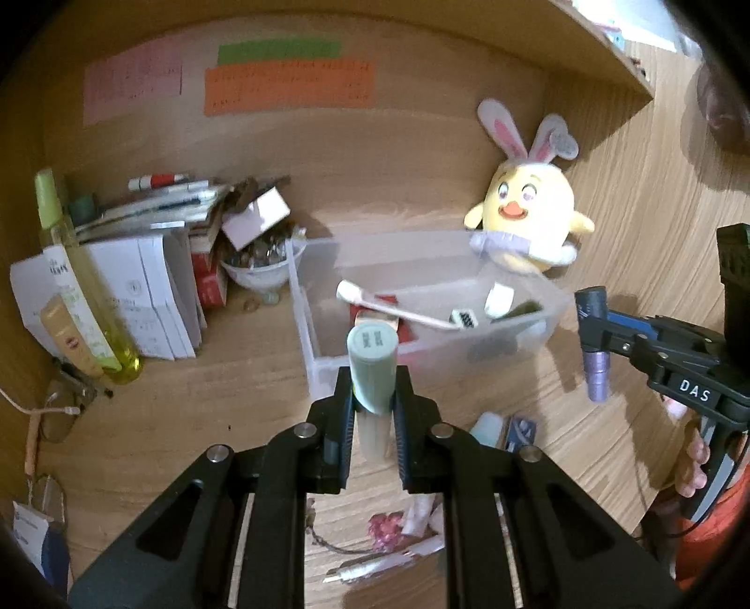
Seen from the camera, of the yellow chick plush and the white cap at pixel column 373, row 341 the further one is the yellow chick plush.
